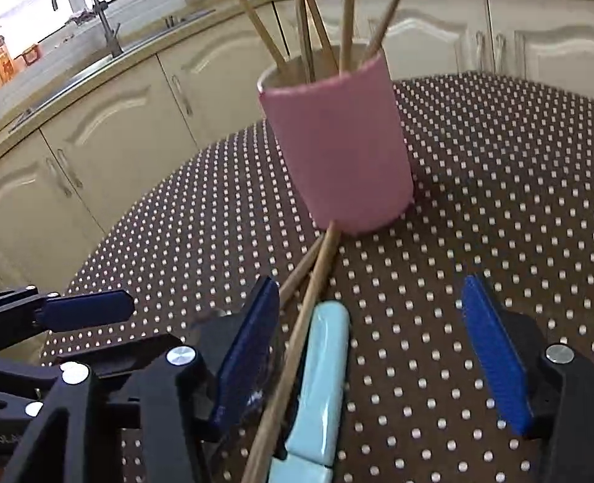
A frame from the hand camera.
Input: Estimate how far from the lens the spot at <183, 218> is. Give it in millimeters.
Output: ~352 mm
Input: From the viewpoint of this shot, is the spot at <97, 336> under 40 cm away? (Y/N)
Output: Y
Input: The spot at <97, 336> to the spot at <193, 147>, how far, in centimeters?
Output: ~104.1 cm
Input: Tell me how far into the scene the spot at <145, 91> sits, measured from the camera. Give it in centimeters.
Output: ~104.3 cm
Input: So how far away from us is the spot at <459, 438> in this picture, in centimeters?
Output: ~14.4 cm
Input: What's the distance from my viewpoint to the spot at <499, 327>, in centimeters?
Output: ~8.9 cm
